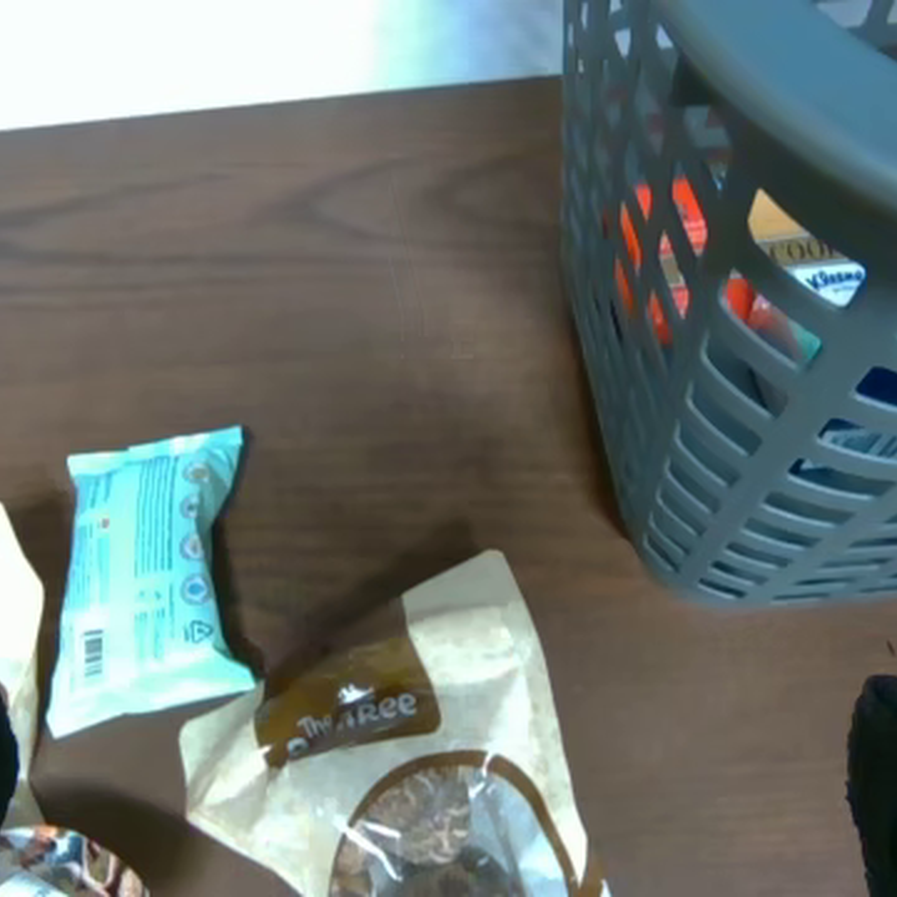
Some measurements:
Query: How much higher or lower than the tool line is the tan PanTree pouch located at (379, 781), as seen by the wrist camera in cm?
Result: Down 15.7 cm
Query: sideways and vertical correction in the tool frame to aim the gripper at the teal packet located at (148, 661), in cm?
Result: Left 9.9 cm / down 14.8 cm
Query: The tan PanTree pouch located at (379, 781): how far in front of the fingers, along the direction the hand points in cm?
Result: 13.3 cm
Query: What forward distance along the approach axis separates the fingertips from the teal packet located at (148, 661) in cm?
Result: 18.4 cm
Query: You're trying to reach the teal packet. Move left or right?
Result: Left
